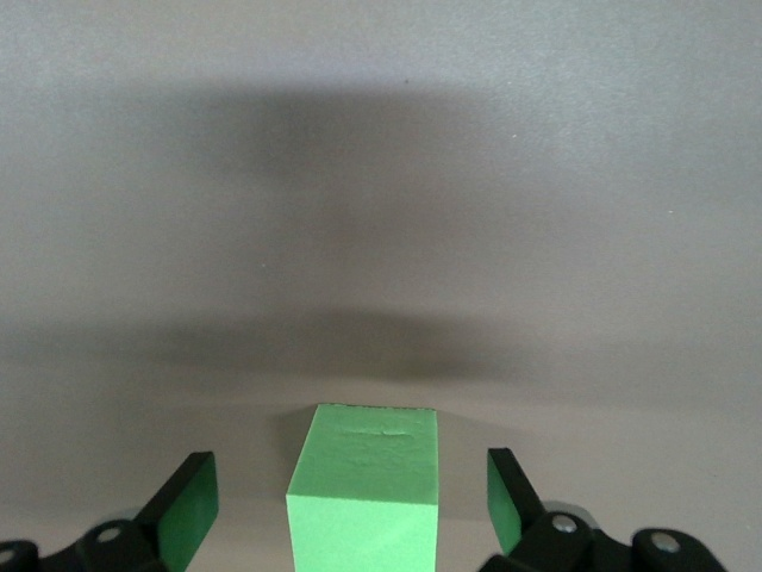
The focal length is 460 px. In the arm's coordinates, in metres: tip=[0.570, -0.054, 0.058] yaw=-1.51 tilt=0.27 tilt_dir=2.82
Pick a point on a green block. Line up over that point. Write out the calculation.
Green block: pixel (367, 483)
Spot straight below the gripper: (372, 366)
Offset right in the picture ≈ 0.002 m
Offset up in the picture ≈ -0.028 m
Picture right, in the arm's axes = (cos(yaw), sin(yaw)) = (cos(-1.51), sin(-1.51)) = (0.061, -0.998)
Picture up, in the arm's axes = (-sin(yaw), cos(yaw)) = (0.998, 0.061)
Move = offset right × picture right + offset up × picture up = 0.002 × (0.061, -0.998) + (-0.028) × (0.998, 0.061) = (-0.028, -0.004) m
Target = tip + move = (0.570, -0.054) + (-0.028, -0.004) = (0.542, -0.058) m
Length of the move = √((-0.028)² + (-0.004)²) = 0.028 m
Lined up before the move (within 0.02 m)? 0.028 ≥ 0.02, so no
